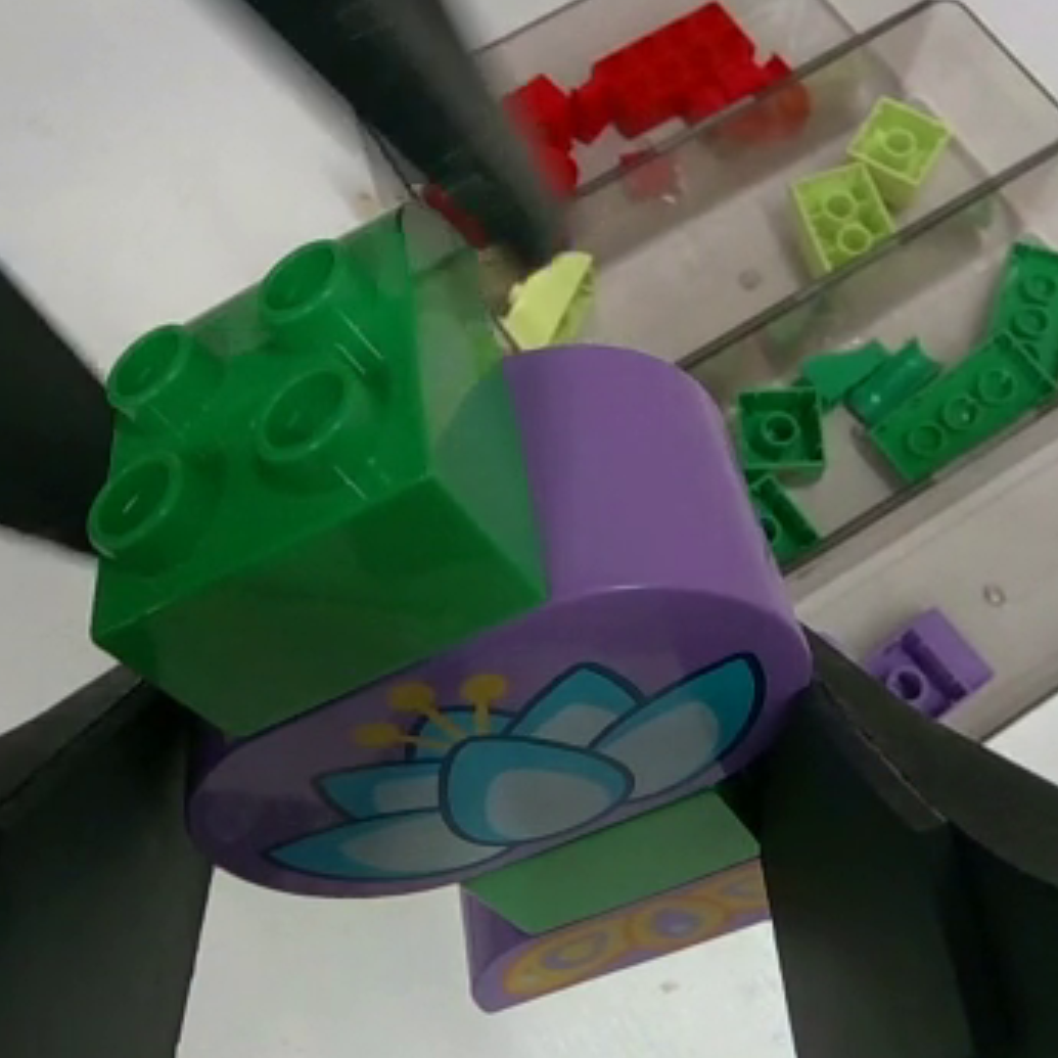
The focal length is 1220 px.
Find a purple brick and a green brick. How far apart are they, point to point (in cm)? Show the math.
Purple brick: at (927, 663), depth: about 42.2 cm
Green brick: at (314, 516), depth: about 9.3 cm
Gap across the image: about 16.5 cm
Depth gap = 42.2 - 9.3 = 32.9 cm
Distance = sqrt(gap across the image^2 + depth gap^2) = sqrt(16.5^2 + 32.9^2) = 36.8 cm
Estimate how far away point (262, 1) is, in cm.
9.1
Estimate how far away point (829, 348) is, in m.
0.480
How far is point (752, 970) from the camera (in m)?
0.407
